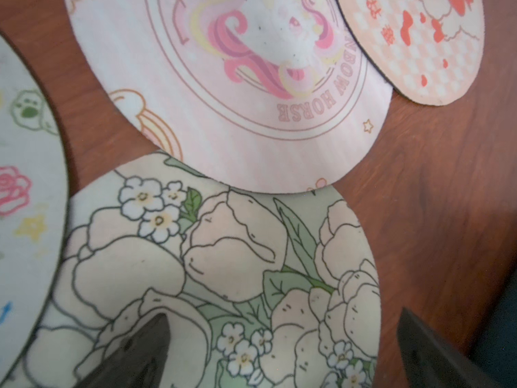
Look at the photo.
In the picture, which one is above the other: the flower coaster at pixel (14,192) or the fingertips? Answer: The flower coaster at pixel (14,192).
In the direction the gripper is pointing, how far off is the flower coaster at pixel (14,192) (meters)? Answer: 0.006 meters.
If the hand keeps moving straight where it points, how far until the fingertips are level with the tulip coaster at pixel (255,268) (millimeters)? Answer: 20 millimeters.
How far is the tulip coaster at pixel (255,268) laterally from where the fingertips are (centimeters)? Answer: Left: 1.5 centimeters.
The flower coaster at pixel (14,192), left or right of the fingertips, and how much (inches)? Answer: Left: 3.6 inches.
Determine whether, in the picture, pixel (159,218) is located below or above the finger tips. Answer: Above.
